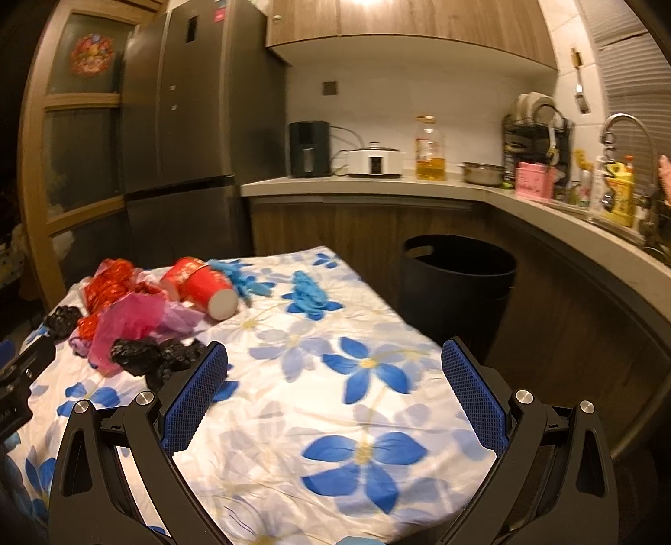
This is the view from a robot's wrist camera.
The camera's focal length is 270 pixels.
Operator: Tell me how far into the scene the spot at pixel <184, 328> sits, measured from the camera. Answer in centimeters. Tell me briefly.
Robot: In camera coordinates, the spot at pixel <184, 328> has a depth of 31.4 centimetres.
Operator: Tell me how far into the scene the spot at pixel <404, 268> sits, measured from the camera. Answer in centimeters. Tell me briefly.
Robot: In camera coordinates, the spot at pixel <404, 268> has a depth of 43.4 centimetres.
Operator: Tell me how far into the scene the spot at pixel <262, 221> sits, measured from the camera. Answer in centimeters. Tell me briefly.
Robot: In camera coordinates, the spot at pixel <262, 221> has a depth of 107.4 centimetres.
